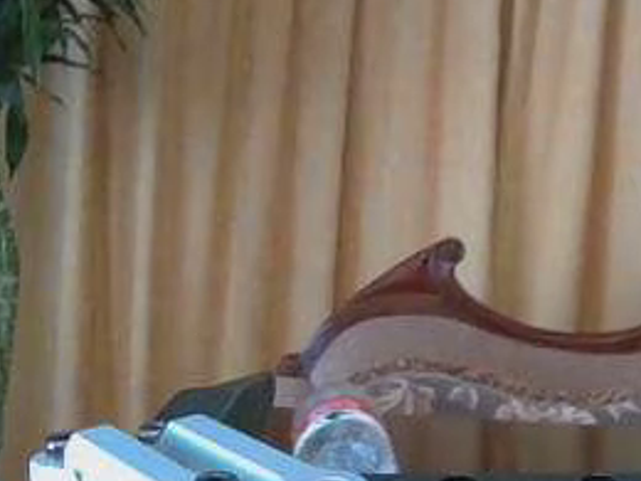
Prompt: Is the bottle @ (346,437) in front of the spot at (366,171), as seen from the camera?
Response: yes

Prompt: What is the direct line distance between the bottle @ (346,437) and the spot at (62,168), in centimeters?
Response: 220.0 cm

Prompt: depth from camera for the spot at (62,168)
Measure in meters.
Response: 2.675 m

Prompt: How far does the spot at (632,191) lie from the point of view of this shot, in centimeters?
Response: 244.4 cm

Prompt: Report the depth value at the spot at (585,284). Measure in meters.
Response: 2.491 m

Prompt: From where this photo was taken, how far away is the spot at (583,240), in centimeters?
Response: 247.3 cm

